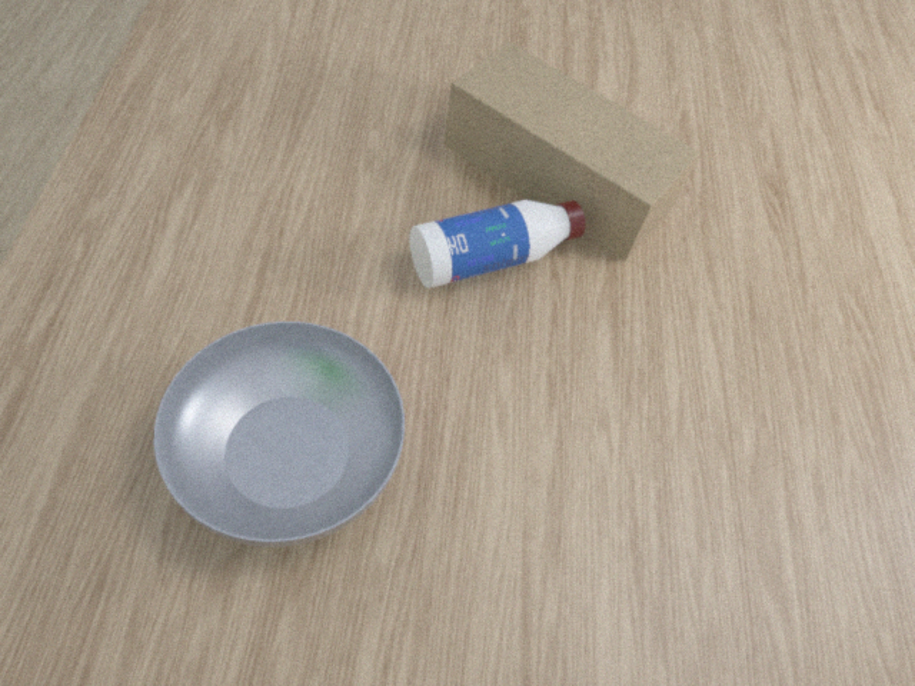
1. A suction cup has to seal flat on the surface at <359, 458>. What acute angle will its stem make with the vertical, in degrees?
26°
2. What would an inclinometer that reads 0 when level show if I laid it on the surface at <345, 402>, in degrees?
27°
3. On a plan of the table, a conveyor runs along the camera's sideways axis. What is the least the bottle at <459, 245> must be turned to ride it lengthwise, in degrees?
23°
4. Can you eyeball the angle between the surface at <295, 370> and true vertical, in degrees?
57°
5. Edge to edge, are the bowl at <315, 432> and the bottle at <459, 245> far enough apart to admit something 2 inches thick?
yes
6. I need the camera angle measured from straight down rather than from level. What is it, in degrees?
34°
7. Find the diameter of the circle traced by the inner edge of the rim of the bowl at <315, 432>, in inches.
6 inches
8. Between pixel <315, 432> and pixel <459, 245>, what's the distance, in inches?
7 inches
